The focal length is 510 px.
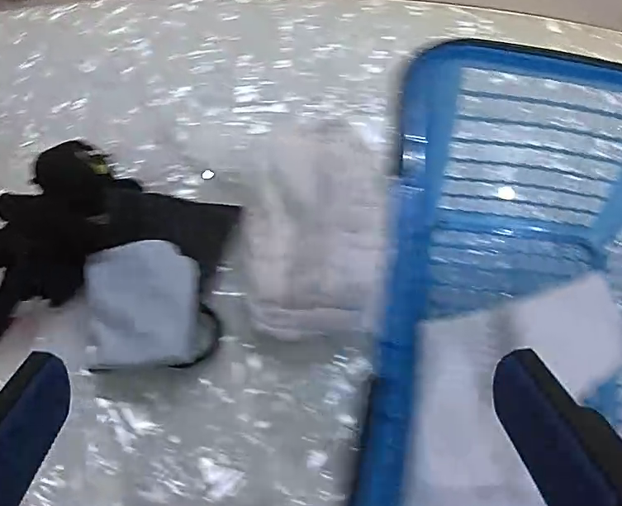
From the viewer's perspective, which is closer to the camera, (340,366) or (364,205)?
(340,366)

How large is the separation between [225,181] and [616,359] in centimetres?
30.1

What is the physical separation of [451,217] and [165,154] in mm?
229

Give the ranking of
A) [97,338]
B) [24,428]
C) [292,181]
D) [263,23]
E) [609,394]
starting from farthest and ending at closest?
1. [263,23]
2. [292,181]
3. [97,338]
4. [609,394]
5. [24,428]

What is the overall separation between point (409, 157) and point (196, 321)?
0.173 m

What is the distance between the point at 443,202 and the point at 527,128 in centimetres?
8.2

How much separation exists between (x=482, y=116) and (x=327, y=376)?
179 mm

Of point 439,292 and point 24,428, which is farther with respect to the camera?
point 439,292

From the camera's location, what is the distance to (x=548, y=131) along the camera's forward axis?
27.5cm

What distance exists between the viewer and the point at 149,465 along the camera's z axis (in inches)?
10.93

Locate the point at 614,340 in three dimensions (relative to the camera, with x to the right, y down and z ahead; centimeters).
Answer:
(18.5, 5.7, 26.7)

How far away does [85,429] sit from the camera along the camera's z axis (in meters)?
0.288

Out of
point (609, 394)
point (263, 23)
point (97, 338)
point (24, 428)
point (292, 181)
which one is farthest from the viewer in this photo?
point (263, 23)

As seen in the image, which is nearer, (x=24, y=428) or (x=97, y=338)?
(x=24, y=428)

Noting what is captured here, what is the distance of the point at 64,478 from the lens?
0.272 metres

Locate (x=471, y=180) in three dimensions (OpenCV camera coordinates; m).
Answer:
(0.105, -0.046, 0.317)

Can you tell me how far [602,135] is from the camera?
0.266m

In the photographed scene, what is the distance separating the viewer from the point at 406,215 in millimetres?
216

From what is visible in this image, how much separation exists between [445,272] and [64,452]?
0.907ft

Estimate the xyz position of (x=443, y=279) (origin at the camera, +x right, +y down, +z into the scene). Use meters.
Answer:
(0.087, 0.018, 0.328)

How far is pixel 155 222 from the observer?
339 mm

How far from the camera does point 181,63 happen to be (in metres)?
0.448

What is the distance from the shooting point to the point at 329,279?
33.3 cm
